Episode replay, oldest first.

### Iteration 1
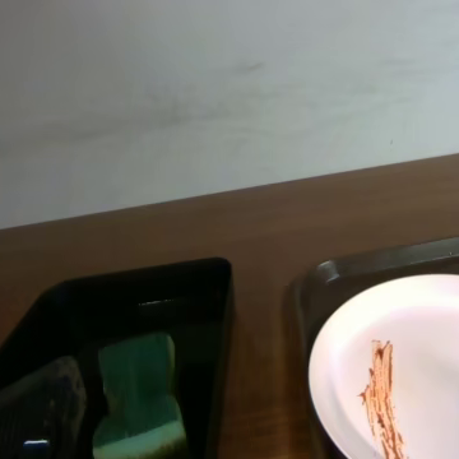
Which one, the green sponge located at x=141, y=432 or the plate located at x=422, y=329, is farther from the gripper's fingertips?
plate

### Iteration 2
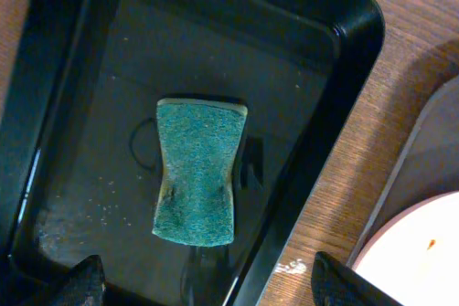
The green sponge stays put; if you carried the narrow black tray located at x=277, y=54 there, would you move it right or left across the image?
left
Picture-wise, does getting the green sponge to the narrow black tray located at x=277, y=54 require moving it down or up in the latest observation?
up
